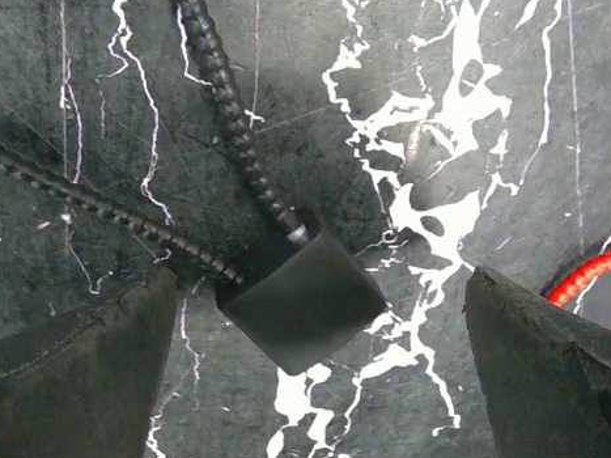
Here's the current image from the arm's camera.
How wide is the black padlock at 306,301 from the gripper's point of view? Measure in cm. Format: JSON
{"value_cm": 3.5}
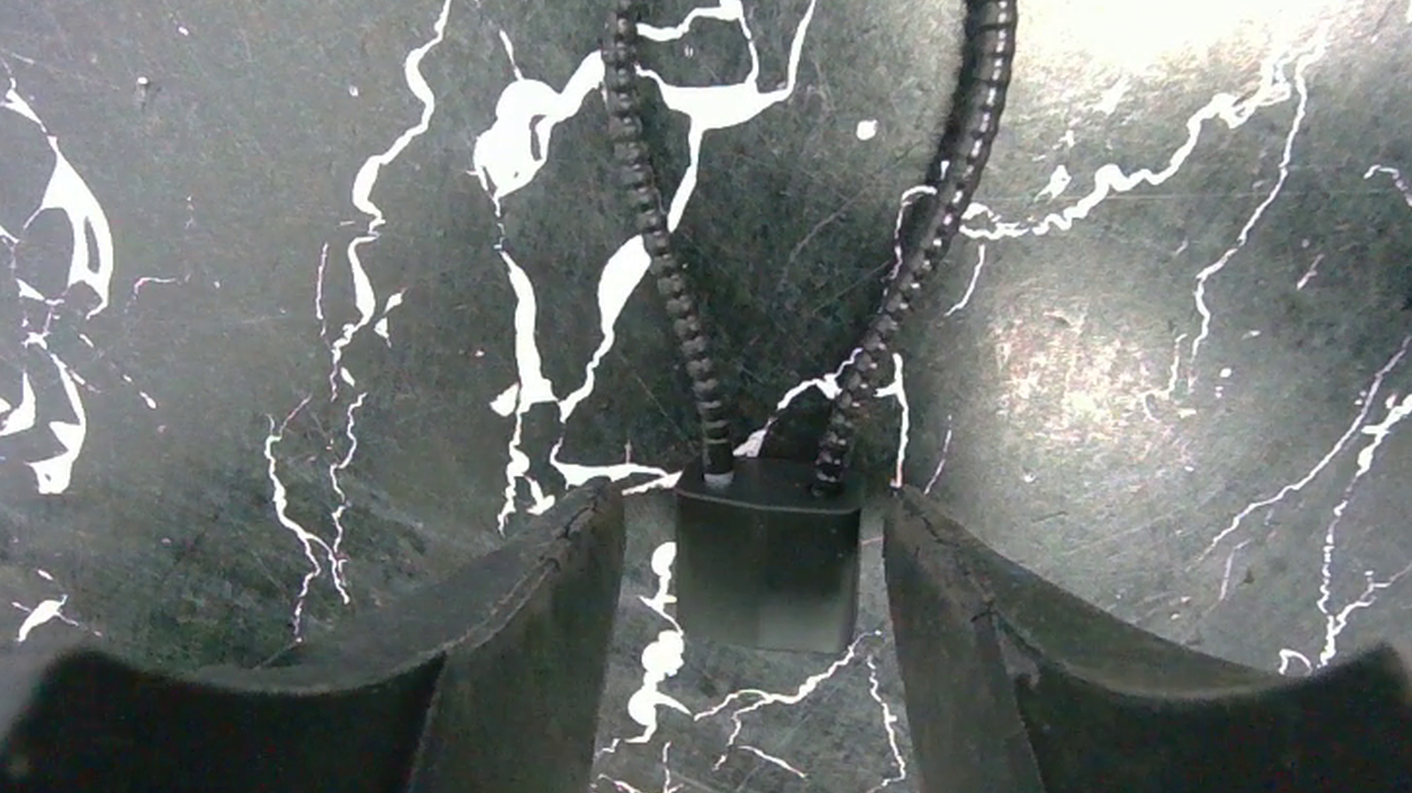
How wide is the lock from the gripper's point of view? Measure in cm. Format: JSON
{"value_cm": 3.3}
